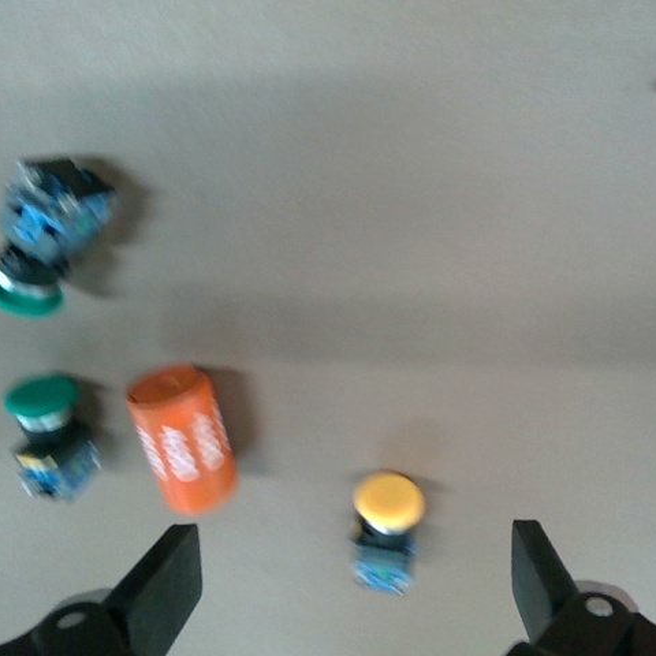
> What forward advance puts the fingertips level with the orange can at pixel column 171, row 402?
approximately 12.6 cm
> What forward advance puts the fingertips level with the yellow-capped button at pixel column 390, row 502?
approximately 14.6 cm
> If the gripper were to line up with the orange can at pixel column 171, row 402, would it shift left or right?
left
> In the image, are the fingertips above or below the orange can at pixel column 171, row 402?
below
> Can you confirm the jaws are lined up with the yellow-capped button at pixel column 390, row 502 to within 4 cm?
nope
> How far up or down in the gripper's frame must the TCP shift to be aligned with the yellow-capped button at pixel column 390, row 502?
down: 5.1 cm
